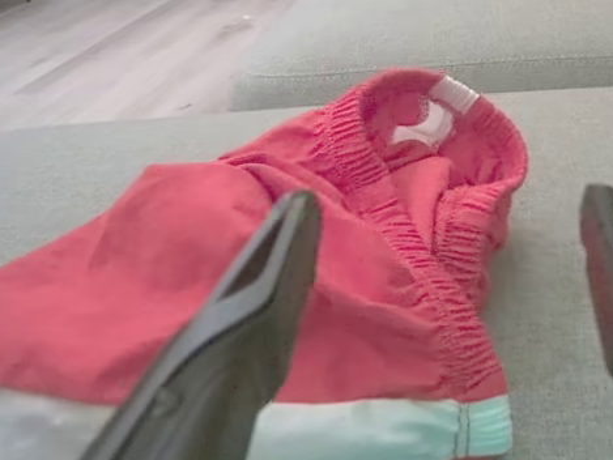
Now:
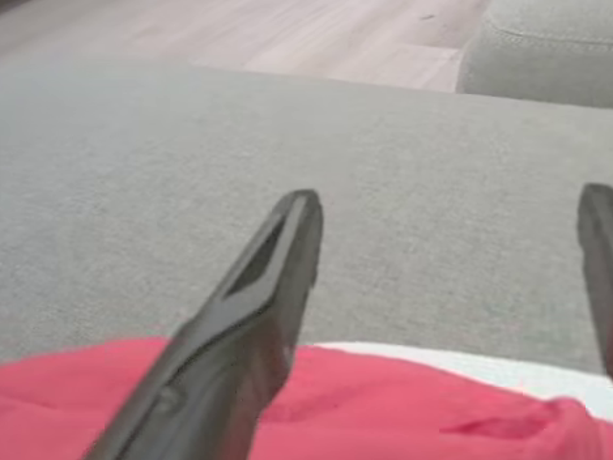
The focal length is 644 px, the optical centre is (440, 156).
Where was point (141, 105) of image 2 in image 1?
out of view
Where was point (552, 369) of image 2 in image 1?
hidden
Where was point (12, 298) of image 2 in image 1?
out of view
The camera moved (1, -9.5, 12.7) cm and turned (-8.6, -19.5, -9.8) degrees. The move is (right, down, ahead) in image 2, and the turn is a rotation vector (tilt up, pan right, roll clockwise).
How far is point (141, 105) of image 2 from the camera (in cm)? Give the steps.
Same point in image 1: out of view, so can't triangulate
Depth by eye ~ 43.4 cm
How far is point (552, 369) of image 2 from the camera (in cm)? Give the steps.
Same point in image 1: hidden, so can't triangulate
Depth by eye ~ 21.3 cm
